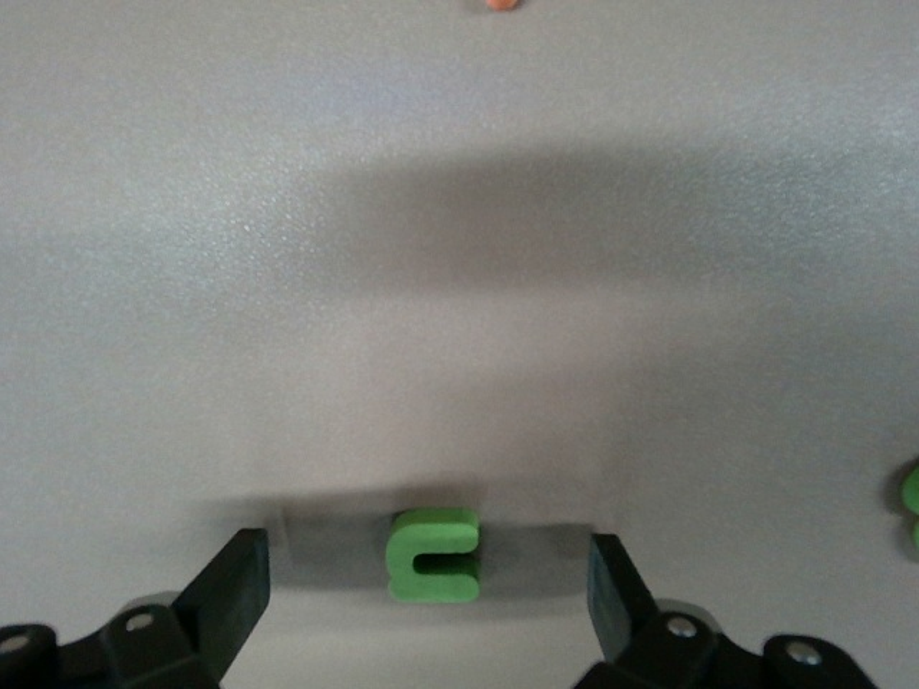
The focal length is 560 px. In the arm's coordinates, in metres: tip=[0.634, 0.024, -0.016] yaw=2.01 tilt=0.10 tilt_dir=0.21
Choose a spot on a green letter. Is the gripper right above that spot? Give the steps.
Green letter: pixel (430, 556)
Going straight down, the gripper lands at: (429, 560)
Offset right in the picture ≈ 0.002 m
Offset up in the picture ≈ 0.008 m
Picture right, in the arm's axes = (cos(yaw), sin(yaw)) = (cos(2.01), sin(2.01)) = (-0.425, 0.905)
Picture up, in the arm's axes = (-sin(yaw), cos(yaw)) = (-0.905, -0.425)
Move = offset right × picture right + offset up × picture up = 0.002 × (-0.425, 0.905) + 0.008 × (-0.905, -0.425) = (-0.008, -0.002) m
Target = tip + move = (0.634, 0.024) + (-0.008, -0.002) = (0.626, 0.022) m
Length of the move = √((-0.008)² + (-0.002)²) = 0.008 m
Lined up (within 0.02 m)? 0.008 < 0.02, so yes
